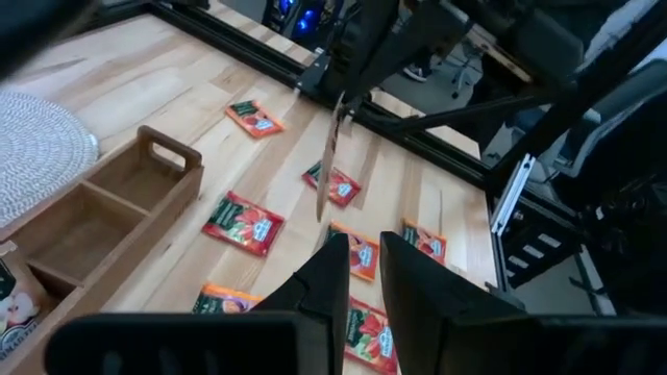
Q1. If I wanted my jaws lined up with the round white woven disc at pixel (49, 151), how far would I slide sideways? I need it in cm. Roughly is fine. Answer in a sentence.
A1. The lateral move that lines the hand up with the round white woven disc at pixel (49, 151) is 30 cm left.

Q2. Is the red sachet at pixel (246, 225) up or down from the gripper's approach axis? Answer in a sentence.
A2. In the gripper's own frame, the vertical direction toward the red sachet at pixel (246, 225) is down.

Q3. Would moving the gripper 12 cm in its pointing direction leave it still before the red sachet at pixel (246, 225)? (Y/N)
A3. Y

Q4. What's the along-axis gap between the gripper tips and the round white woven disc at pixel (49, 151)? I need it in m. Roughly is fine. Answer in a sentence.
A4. To be level with the round white woven disc at pixel (49, 151), the gripper must still advance 0.24 m.

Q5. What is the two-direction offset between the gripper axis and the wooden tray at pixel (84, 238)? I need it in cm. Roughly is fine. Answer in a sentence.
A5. Aligning the claw with the wooden tray at pixel (84, 238) in gripper coordinates takes 24 cm left and 9 cm down.

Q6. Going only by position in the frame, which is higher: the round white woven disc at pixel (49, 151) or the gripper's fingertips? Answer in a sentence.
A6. In the frame, the round white woven disc at pixel (49, 151) appears higher than the gripper's fingertips.

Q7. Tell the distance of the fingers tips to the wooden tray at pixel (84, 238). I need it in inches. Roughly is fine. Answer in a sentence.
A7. The separation between the fingertips and the wooden tray at pixel (84, 238) measures 12 in.

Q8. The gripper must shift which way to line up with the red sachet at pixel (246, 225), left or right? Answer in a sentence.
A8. With the gripper as reference, the red sachet at pixel (246, 225) sits to the left.

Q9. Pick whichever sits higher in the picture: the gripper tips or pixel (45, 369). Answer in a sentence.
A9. The gripper tips are higher in the picture.

